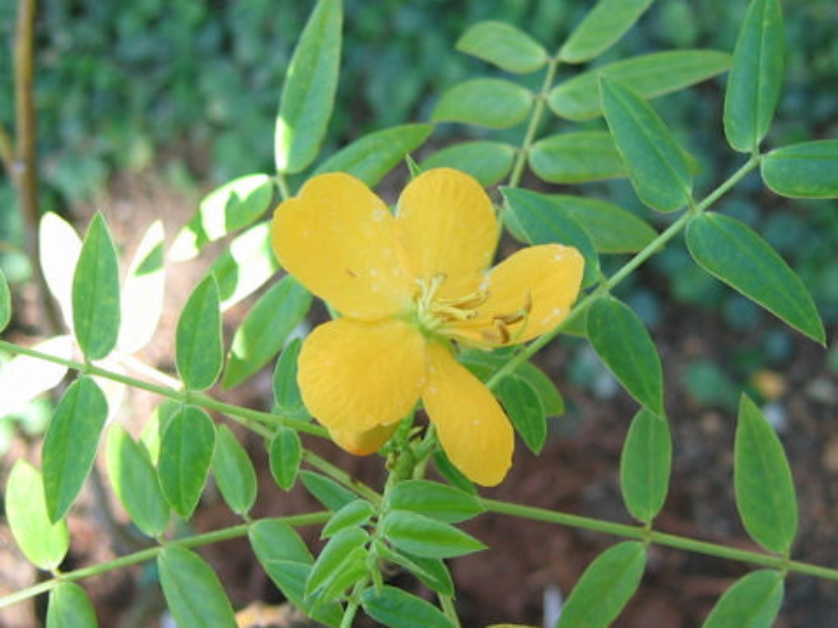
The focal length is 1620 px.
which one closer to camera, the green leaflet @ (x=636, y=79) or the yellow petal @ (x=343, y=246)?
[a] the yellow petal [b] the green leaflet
[a]
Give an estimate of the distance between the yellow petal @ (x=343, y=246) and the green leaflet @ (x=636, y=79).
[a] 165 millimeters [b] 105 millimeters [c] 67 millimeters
[c]
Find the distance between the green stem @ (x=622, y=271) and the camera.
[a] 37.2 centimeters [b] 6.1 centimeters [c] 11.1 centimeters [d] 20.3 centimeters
[d]
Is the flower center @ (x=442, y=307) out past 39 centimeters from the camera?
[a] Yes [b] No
[b]
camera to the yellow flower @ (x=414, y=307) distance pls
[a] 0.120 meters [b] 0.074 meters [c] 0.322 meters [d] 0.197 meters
[d]
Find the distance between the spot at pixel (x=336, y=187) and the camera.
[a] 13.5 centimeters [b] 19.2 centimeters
[b]
